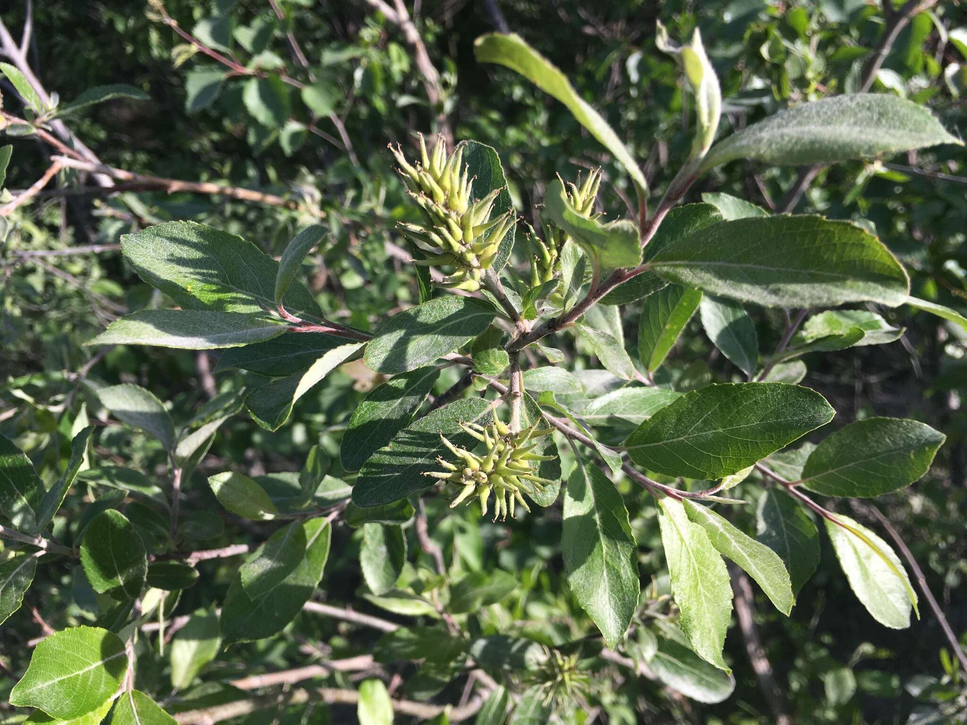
Measured side to side, is the shaded leaf at column 725, row 427 larger than 4.8 cm?
=> no
Tell me how long the seed capsule at column 452, row 215 is, end to end. [cm]
=> 3.3 cm
What's the overall length of the shaded leaf at column 725, row 427? [cm]
=> 4.6 cm
How wide should I open the fingers to get around the seed capsule at column 452, row 215? [cm]
=> 2.2 cm
camera to the seed capsule at column 452, row 215 distance pls
[cm]
=> 14.5 cm
Please determine how far apart the seed capsule at column 452, row 215 and the green leaf at column 786, row 262 are. [cm]
=> 6.3 cm
